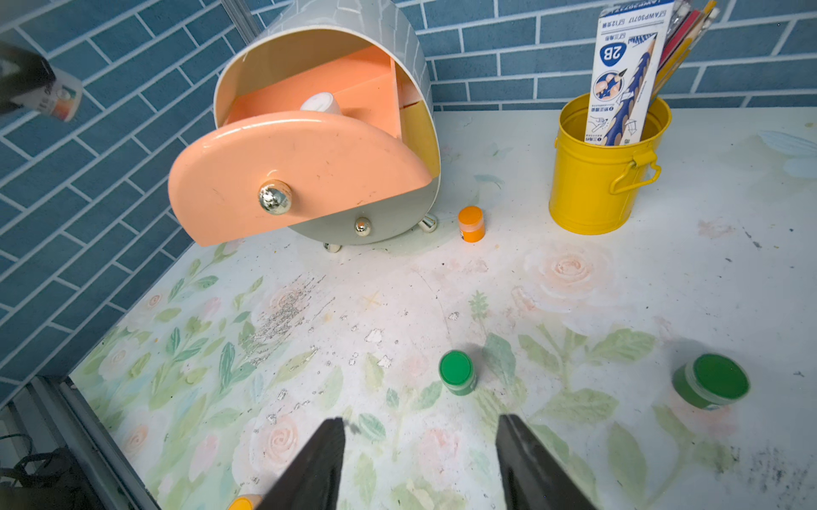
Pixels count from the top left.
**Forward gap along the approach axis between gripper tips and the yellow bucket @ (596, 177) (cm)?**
23.6 centimeters

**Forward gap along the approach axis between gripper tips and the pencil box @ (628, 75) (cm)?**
23.1 centimeters

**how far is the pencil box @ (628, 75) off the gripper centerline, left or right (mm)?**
right: 186 millimeters

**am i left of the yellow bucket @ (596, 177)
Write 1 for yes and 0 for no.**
1

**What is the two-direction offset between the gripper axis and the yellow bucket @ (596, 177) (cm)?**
right: 18.4 centimeters and up: 3.3 centimeters

